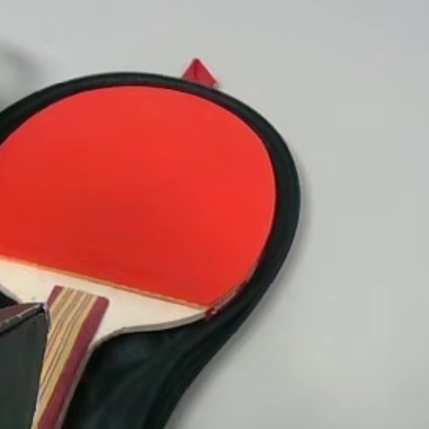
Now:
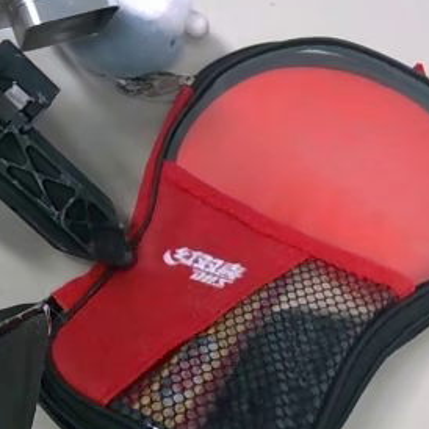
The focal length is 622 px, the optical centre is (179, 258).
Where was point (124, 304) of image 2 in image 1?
out of view
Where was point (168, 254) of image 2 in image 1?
out of view
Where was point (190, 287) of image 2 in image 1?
hidden
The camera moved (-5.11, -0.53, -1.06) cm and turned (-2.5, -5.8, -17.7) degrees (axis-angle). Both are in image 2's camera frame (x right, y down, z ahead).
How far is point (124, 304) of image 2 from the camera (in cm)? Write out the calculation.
Same point in image 1: out of view, so can't triangulate
Estimated depth: about 25.3 cm
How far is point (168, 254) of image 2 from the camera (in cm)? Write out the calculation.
Same point in image 1: out of view, so can't triangulate
Estimated depth: about 26.7 cm
